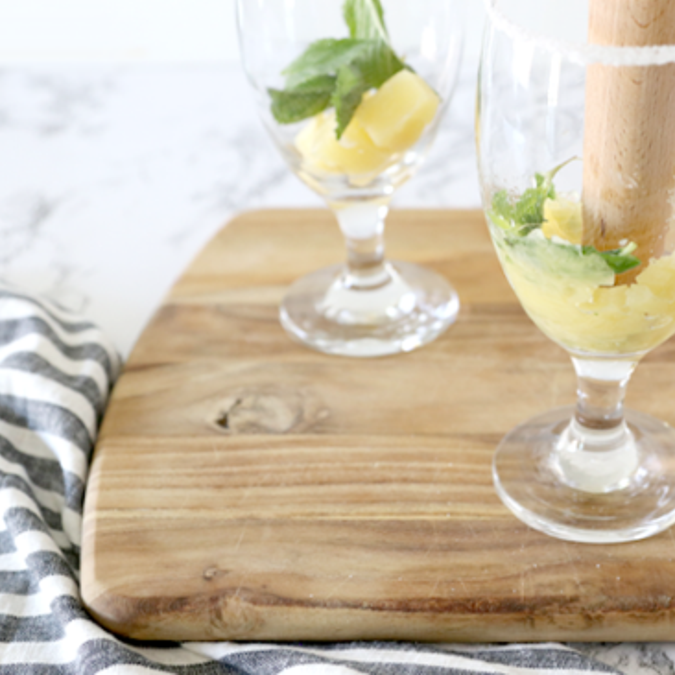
### From the glass rim at column 622, row 52, how far is the yellow fruit piece at column 342, row 150? A rough figure will do.
162 mm

### Between the green mint sprig at column 340, row 63 and the glass rim at column 622, row 52, which is nearer the lens?
the glass rim

### The stemmed glass with pineapple at column 594, row 253 nearer to the lens than the wooden cutting board at column 415, row 447? Yes or no?
yes

### So how far is the wooden cutting board at column 415, row 447 from the stemmed glass with pineapple at column 594, row 253? A rough figure will do.
117 mm

